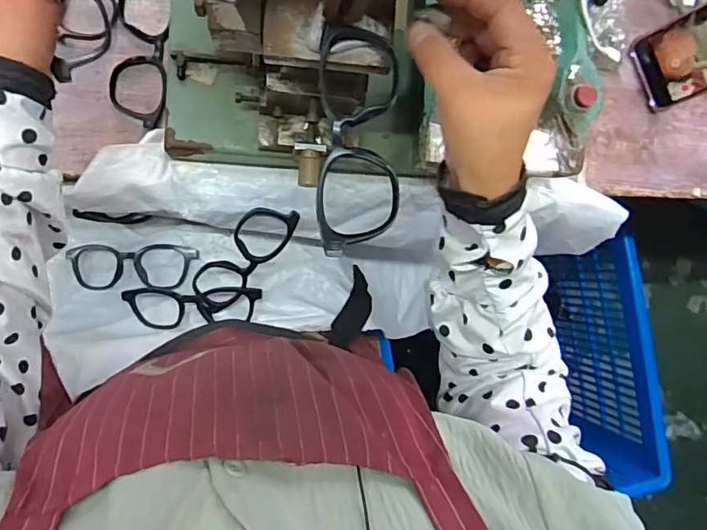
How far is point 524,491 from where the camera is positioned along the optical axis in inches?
11.10

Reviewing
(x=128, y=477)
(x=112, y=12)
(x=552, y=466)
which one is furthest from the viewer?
(x=112, y=12)

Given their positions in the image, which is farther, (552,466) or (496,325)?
(496,325)

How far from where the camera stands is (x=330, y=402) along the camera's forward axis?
30.9cm

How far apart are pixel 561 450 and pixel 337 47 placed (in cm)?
28.3

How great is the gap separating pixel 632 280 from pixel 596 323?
0.506 ft

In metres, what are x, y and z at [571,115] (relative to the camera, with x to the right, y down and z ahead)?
(0.193, -0.132, 0.463)

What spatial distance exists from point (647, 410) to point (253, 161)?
2.860 feet

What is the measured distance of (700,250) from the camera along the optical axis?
1.44 meters

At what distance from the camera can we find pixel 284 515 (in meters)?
0.25

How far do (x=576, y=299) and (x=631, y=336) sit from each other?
0.560 ft

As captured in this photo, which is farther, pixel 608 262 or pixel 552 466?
pixel 608 262

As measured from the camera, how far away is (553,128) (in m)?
0.47

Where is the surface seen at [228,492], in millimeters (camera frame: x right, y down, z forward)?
(-62, 112, 255)

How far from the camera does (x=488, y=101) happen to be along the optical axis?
0.920ft

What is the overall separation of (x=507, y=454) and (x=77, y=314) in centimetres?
45.2

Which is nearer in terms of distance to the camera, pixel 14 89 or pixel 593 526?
pixel 593 526

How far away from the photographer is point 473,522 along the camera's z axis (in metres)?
0.26

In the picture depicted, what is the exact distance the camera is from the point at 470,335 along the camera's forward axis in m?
0.38

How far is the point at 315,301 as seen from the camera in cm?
55.1

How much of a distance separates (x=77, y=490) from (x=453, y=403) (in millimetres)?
265

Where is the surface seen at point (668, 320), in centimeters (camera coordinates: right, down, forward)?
(86.1, 15.1, 143.2)

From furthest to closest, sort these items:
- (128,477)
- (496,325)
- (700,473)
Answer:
(700,473)
(496,325)
(128,477)
